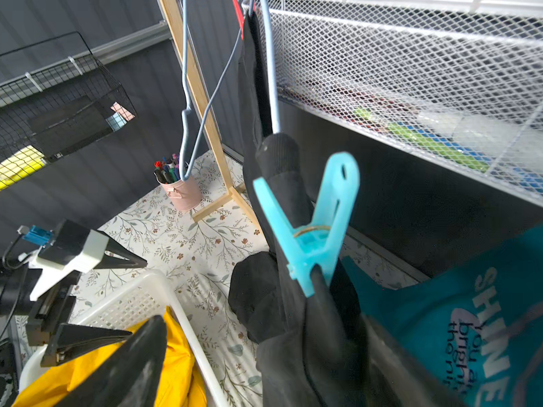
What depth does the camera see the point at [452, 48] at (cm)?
Estimated at 18.7 centimetres.
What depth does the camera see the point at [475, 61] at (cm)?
Estimated at 18.3 centimetres.
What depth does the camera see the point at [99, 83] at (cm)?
Estimated at 55.3 centimetres.
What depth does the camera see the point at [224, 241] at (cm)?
Estimated at 61.5 centimetres.
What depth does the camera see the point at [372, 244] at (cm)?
Estimated at 57.3 centimetres.
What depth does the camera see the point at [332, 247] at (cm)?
Estimated at 8.8 centimetres.
